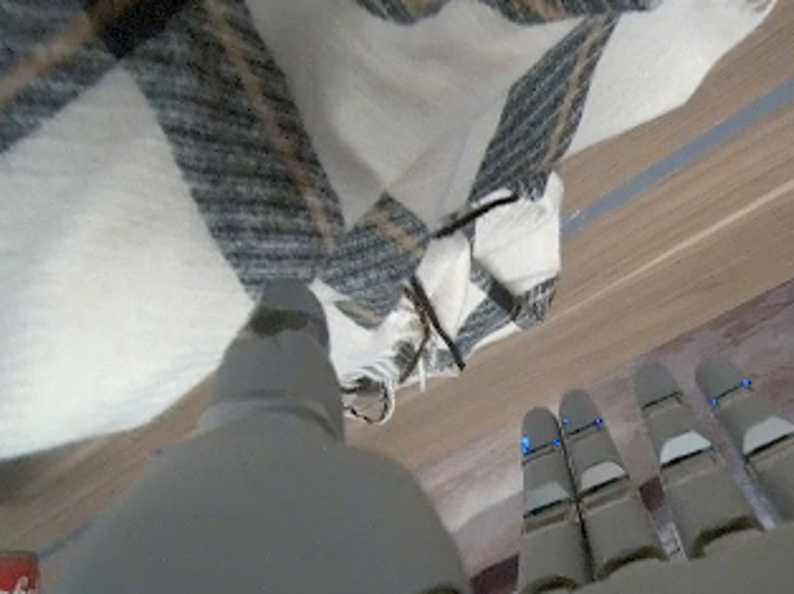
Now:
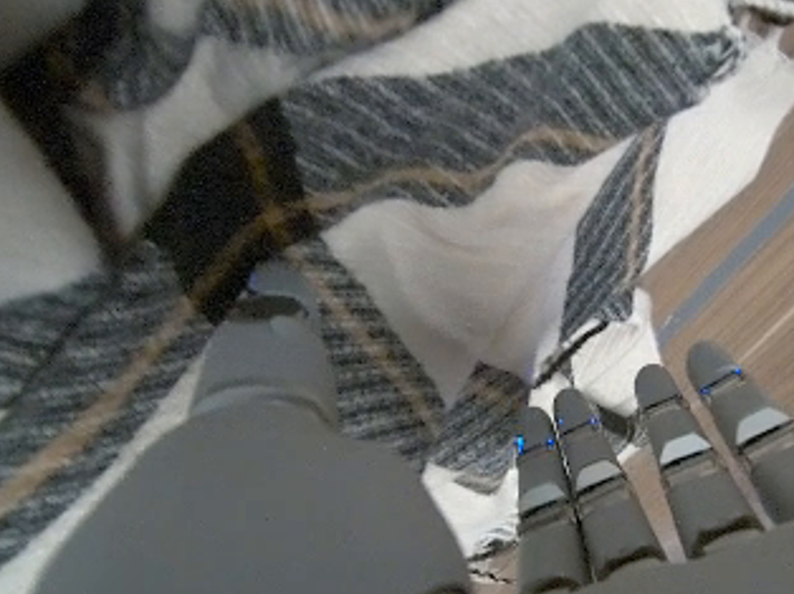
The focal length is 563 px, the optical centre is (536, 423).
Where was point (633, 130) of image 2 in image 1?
[585, 11]
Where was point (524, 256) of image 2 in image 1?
[452, 101]
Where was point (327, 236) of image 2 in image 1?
[252, 2]
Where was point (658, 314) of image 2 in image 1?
[568, 205]
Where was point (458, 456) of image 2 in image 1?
[347, 280]
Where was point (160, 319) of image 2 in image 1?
[54, 29]
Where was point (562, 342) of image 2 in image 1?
[471, 202]
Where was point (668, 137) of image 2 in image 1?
[617, 32]
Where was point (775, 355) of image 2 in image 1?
[661, 279]
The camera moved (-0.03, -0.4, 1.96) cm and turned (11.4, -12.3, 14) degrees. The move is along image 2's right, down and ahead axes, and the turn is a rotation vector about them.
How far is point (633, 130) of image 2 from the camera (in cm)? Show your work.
Match in image 1: (585, 11)
Lens distortion: small, but non-square pixels can throw off triangulation
Depth ≈ 17.8 cm
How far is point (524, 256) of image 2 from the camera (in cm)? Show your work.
Match in image 1: (452, 101)
Lens distortion: small, but non-square pixels can throw off triangulation
Depth ≈ 18.8 cm
